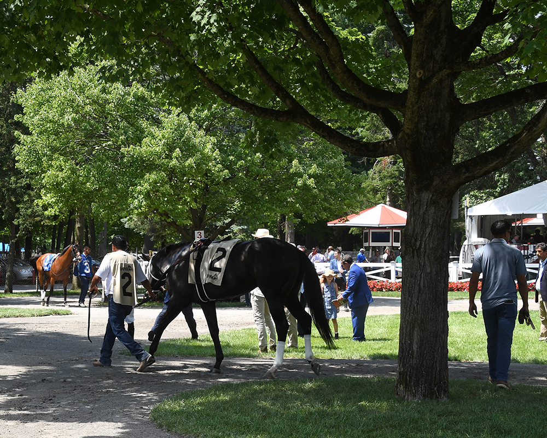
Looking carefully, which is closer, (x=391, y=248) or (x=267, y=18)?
(x=267, y=18)

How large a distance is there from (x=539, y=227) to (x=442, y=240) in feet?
134

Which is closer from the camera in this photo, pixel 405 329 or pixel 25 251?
pixel 405 329

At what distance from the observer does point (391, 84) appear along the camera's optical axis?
35.4 feet

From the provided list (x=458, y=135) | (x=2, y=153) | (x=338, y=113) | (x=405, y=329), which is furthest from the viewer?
(x=458, y=135)

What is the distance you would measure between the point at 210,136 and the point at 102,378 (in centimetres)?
1446

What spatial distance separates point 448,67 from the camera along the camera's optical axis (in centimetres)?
618

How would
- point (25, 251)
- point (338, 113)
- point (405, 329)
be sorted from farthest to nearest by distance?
point (25, 251), point (338, 113), point (405, 329)

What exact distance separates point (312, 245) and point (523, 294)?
42671 millimetres

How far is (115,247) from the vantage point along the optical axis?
31.3 ft

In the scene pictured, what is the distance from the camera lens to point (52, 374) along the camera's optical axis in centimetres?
880

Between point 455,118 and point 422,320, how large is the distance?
2255 mm

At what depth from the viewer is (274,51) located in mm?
9609

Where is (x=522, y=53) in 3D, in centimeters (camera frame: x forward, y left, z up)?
(577, -230, 153)

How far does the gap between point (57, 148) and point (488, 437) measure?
1989cm

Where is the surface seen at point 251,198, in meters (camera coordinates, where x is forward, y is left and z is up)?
(22.33, 0.77, 0.73)

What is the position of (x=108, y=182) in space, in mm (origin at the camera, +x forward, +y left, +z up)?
(20969, 5545, 1223)

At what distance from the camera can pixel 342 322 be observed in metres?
16.4

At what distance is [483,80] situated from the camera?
13914 mm

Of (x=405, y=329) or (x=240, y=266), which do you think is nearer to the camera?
(x=405, y=329)

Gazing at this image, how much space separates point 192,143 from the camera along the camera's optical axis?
67.9 feet

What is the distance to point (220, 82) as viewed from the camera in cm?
892

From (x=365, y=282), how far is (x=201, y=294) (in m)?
4.40
